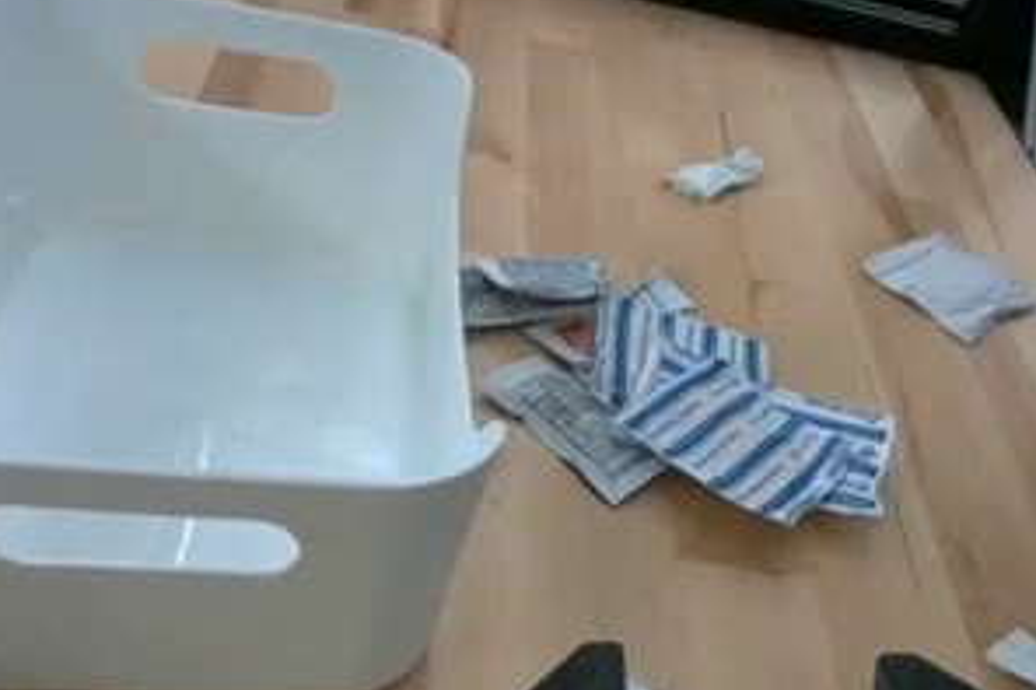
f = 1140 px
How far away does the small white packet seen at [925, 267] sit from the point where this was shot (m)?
Its depth is about 0.489 m.
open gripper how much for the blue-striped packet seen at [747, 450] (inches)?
2.5 in or so.
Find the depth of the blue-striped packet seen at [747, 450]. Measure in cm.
About 36.0 cm from the camera.
